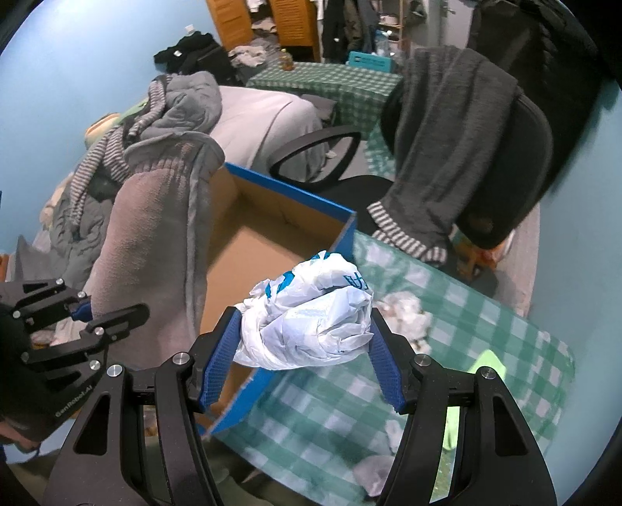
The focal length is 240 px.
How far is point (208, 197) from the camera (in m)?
0.179
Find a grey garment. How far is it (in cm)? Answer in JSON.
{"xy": [458, 99], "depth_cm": 34.1}
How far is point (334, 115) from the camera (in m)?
1.357
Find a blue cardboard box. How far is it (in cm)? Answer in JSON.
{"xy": [271, 225], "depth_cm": 40.0}
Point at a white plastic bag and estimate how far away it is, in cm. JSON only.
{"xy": [310, 317], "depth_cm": 10.0}
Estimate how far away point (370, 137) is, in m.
1.349
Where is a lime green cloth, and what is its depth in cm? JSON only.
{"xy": [489, 359], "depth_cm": 24.0}
